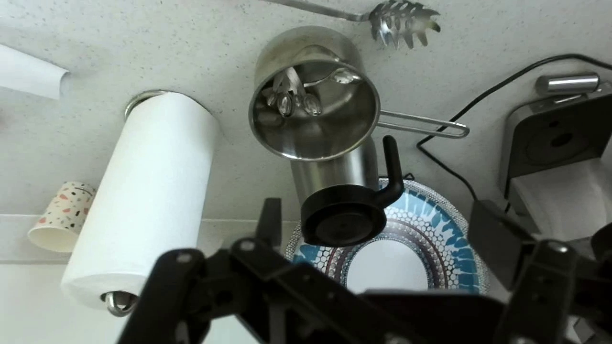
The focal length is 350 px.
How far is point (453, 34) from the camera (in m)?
0.484
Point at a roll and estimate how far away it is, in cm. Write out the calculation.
Position in the image: (153, 177)
Edges: (99, 185), (199, 225)
Size in the image = √((199 − 99)² + (225 − 185)²) = 108 px
True size ≈ 13.3 cm
Distance from the camera = focal length × true size ÷ size in the image = 350 × 13.3 ÷ 108 = 43.1 cm
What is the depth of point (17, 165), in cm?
62.0
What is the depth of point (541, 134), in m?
0.599
